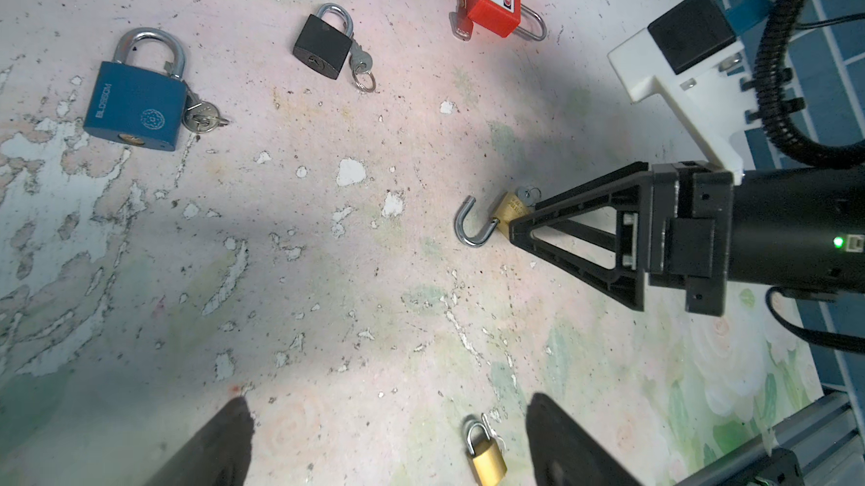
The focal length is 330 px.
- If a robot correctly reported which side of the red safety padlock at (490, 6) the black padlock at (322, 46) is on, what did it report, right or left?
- left
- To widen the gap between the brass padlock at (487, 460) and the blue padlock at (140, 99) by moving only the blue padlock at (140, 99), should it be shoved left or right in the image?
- left
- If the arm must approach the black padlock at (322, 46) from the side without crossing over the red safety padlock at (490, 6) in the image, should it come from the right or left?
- left
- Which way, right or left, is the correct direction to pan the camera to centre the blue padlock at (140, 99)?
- left
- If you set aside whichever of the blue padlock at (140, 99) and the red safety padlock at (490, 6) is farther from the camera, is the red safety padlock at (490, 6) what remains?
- no
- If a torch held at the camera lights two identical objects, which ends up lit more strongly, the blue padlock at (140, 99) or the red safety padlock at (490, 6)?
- the blue padlock
